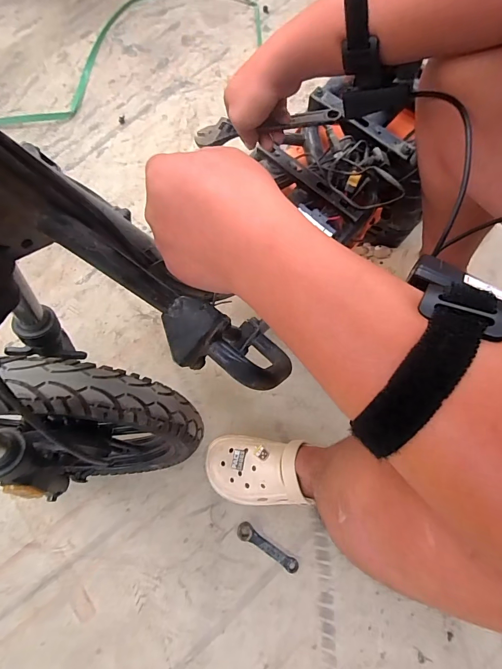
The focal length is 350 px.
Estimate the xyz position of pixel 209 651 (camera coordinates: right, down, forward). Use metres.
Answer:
(-0.071, 0.547, 0.607)

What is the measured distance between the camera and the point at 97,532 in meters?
0.66

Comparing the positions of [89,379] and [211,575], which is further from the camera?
[211,575]

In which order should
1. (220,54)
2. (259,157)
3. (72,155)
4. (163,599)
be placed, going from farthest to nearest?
(220,54), (72,155), (163,599), (259,157)

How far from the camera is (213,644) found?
61.0 cm

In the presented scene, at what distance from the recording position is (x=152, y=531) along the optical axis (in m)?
0.66

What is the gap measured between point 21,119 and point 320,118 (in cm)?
83.6

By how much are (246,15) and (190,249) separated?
1203 millimetres

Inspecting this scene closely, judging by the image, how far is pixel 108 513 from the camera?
667mm

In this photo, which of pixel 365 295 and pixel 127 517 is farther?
pixel 127 517

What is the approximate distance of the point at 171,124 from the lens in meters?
0.92

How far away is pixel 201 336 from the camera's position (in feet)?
0.88

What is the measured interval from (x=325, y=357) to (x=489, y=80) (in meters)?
0.34

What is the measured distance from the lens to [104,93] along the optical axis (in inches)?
36.93

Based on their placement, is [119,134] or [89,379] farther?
[119,134]

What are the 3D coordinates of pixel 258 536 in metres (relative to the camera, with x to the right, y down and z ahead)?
(0.014, 0.372, 0.646)

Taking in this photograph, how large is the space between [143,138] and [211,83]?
0.25 meters

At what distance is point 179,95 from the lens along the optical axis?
943mm

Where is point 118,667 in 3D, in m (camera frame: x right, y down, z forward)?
(-0.225, 0.566, 0.597)

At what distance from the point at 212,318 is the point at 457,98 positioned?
1.075ft

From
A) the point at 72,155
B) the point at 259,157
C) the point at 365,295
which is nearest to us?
the point at 365,295

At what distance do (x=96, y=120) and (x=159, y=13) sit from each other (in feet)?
1.38

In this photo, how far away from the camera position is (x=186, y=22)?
1.03 meters
